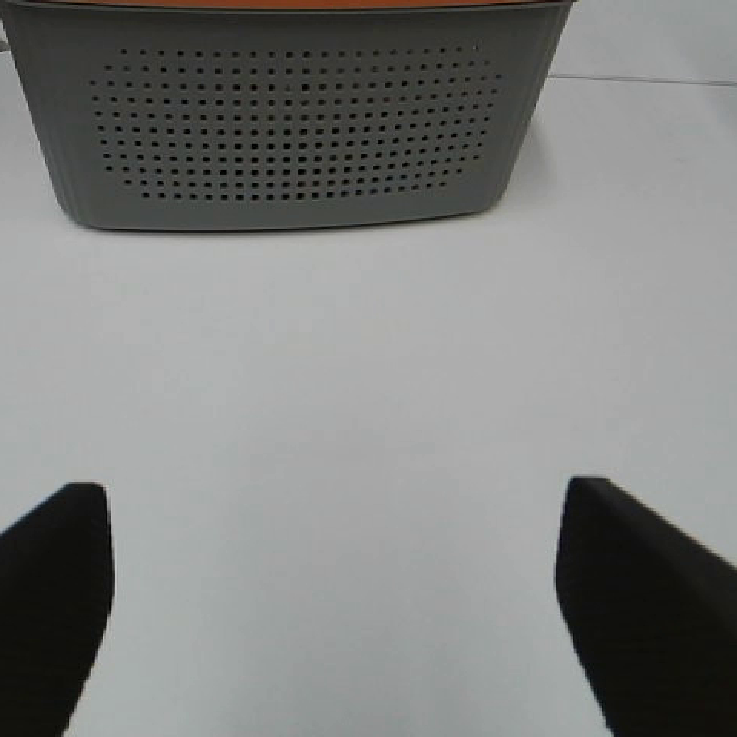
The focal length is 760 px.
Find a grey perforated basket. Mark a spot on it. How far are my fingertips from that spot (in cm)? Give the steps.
Where the fingertips would meet: at (332, 533), depth: about 12.1 cm
Grey perforated basket: at (201, 118), depth: about 46.4 cm
Forward = object depth - fingertip depth = 46.4 - 12.1 = 34.3 cm
Right of the fingertips: about -8.0 cm
Down from the fingertips: about -16.3 cm
Total distance = sqrt(forward^2 + right^2 + down^2) = sqrt(34.3^2 + (-8.0)^2 + (-16.3)^2) = 38.8 cm
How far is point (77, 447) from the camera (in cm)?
42.0
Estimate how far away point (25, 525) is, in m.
0.10
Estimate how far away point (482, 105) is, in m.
0.49
